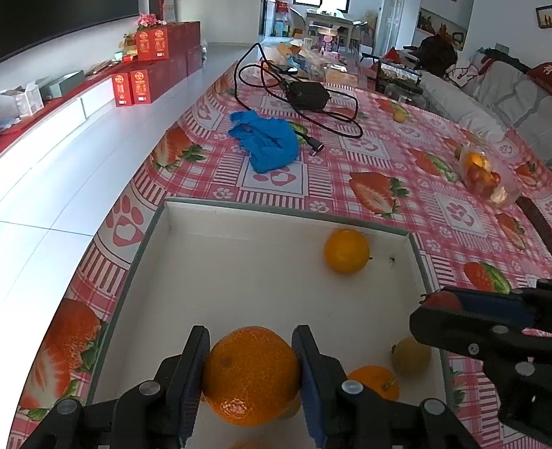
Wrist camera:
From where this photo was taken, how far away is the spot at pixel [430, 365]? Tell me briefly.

I'd say 15.4 cm.

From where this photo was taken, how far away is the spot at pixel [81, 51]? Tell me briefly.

I'd say 148.2 cm.

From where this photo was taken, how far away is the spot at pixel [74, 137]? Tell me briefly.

I'd say 142.9 cm.

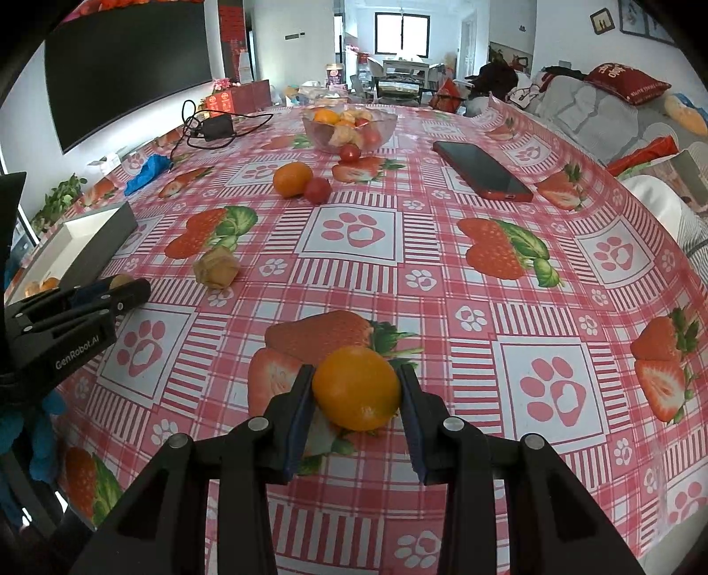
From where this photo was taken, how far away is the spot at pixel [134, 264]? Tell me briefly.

I'd say 18.9 cm.

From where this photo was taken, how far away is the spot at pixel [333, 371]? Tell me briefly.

I'd say 10.2 cm.

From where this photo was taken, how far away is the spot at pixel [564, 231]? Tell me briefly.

I'd say 21.2 cm.

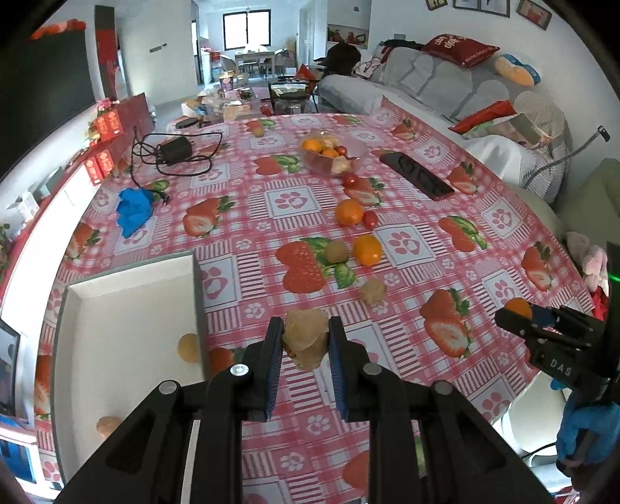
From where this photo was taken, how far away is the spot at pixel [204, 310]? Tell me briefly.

I'd say 23.3 cm.

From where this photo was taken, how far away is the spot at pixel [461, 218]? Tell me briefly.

I'd say 34.4 cm.

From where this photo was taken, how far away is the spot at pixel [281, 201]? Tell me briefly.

I'd say 34.6 cm.

